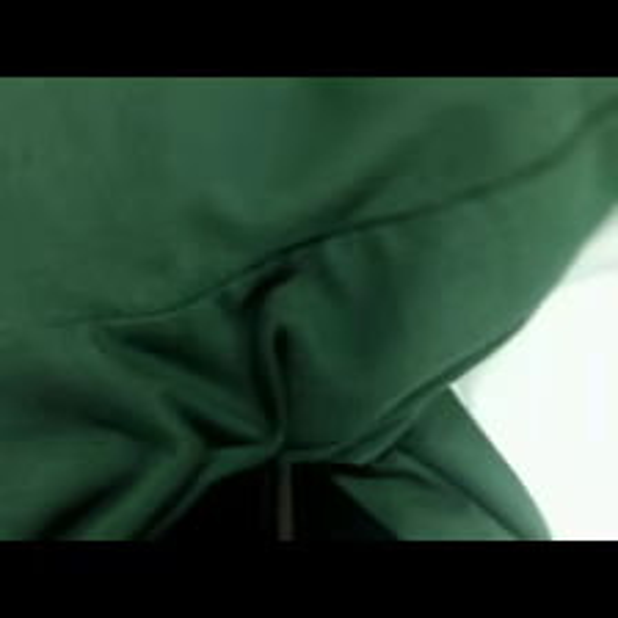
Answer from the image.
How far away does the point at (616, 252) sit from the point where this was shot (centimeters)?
The point at (616, 252) sits about 18.4 cm away.
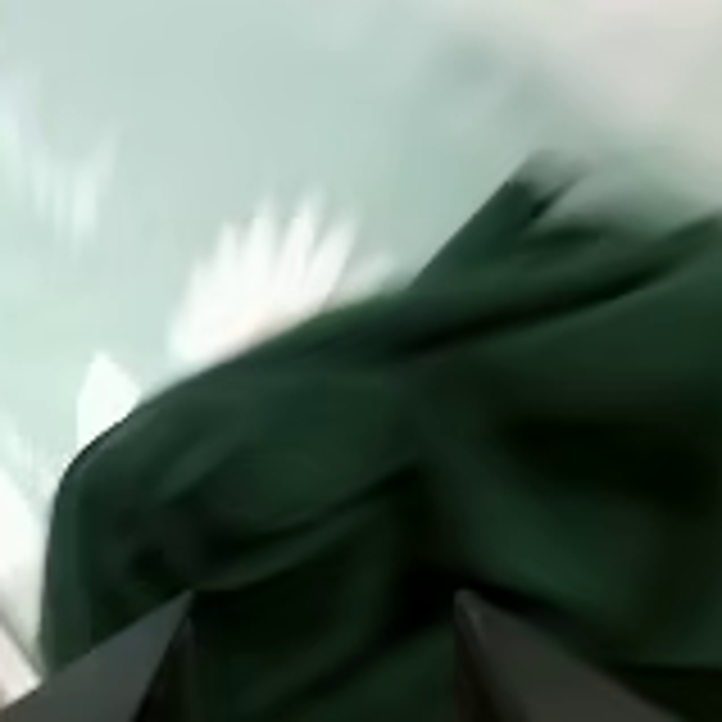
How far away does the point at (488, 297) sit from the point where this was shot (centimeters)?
The point at (488, 297) sits about 30.3 cm away.
